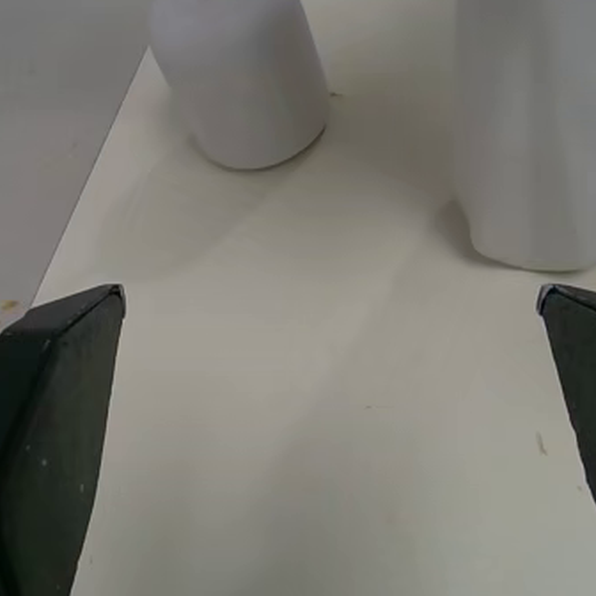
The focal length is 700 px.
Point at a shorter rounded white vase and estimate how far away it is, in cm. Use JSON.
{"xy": [238, 57], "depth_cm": 31.2}
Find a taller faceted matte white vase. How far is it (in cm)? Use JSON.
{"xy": [559, 61], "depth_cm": 21.0}
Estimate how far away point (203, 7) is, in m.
0.306
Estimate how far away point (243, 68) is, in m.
0.316
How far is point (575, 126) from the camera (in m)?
0.227
